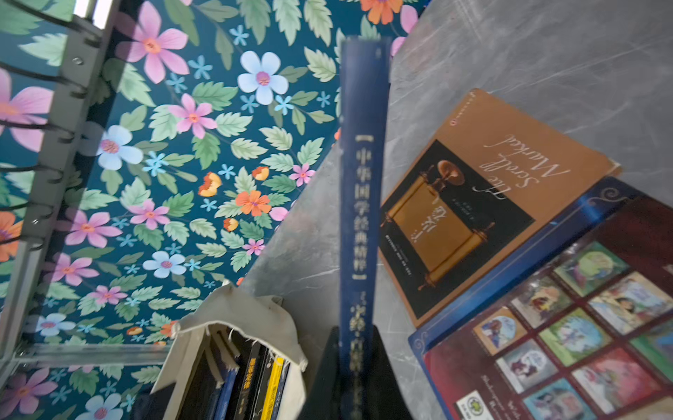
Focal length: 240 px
**what depth is point (320, 344) at
I need it in centimeters.**
35.5

**what depth is the brown book @ (491, 189) at
I need it in centimeters.**
22.6

**what depth is point (71, 170) at
I need it in centimeters.**
42.1

**what depth is point (500, 116) at
I need it in centimeters.**
23.8

